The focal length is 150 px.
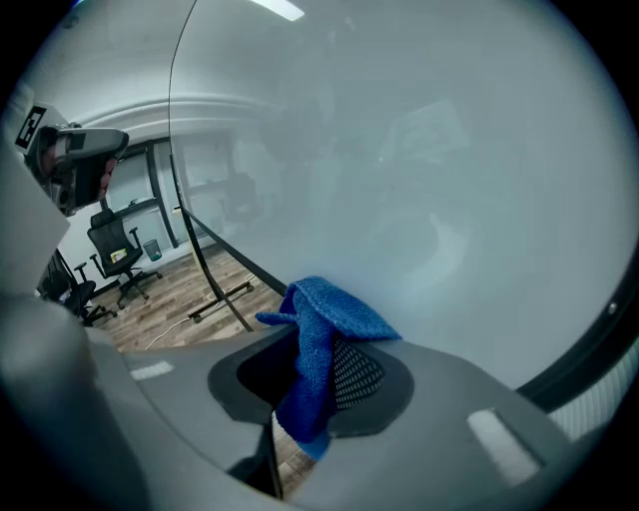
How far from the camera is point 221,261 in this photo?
1.641 m

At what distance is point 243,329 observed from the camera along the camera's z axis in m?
0.904

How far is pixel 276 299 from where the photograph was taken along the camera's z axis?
1.163 m

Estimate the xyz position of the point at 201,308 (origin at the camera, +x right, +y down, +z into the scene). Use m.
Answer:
(-0.909, 0.431, 0.945)

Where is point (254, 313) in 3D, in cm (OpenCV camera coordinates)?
(-49.0, 45.8, 103.3)

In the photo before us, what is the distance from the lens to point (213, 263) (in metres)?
1.603

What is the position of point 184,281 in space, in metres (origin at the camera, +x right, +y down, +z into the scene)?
(-1.456, 0.314, 1.288)

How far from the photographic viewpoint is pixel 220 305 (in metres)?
1.058

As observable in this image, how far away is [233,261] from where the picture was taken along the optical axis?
1634 millimetres

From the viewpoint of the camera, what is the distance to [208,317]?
3.124 feet

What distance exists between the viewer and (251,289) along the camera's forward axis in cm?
124.6

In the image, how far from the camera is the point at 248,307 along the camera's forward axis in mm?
1079
